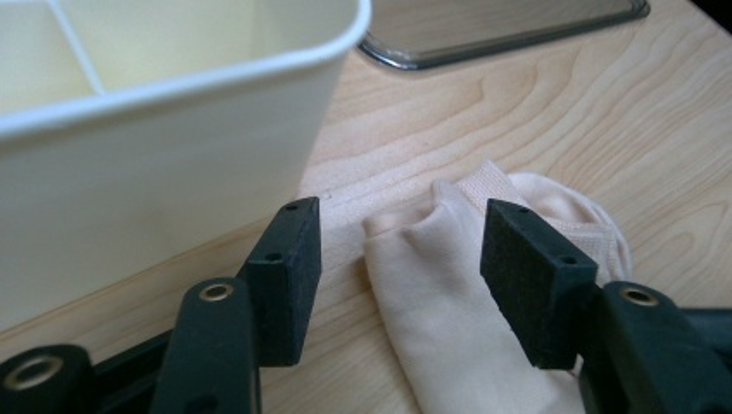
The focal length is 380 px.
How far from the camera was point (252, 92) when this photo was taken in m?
0.070

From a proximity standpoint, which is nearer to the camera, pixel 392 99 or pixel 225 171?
pixel 225 171

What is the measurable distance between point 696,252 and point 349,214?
18.5 centimetres

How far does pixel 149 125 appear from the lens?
0.203 ft

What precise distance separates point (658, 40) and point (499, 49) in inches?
7.06

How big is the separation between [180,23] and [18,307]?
0.092 meters

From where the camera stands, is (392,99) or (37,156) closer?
(37,156)

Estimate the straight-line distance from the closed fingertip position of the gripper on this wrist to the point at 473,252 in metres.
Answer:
0.034

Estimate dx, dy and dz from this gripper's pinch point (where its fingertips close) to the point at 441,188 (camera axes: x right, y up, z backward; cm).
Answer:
(2.2, 1.5, -4.6)

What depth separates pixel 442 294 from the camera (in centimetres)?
11.9

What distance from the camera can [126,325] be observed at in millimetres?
109

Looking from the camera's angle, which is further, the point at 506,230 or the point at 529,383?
the point at 529,383

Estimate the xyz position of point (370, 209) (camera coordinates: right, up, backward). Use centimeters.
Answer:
(0.2, -0.1, -15.1)

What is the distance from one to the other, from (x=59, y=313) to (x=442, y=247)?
0.116 m

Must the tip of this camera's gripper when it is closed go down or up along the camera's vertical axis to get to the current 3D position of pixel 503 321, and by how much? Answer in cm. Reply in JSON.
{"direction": "down", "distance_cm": 3.0}

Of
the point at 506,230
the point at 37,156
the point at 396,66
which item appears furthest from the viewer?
the point at 396,66

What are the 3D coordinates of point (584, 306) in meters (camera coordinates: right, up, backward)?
(0.041, -0.018, -0.070)

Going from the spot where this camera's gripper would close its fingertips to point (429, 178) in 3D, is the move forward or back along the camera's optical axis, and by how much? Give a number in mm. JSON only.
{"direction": "forward", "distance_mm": 54}

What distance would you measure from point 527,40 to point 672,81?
0.421 ft

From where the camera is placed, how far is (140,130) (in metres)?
0.062

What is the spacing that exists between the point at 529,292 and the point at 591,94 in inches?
8.51

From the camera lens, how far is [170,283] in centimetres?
11.8

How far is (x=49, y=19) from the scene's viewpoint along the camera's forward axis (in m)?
0.098

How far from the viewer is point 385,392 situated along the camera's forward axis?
12.0 cm

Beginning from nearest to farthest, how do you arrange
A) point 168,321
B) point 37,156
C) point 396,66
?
point 37,156
point 168,321
point 396,66

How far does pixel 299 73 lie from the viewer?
73 millimetres

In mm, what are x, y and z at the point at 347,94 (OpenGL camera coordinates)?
(-9, 54, -179)
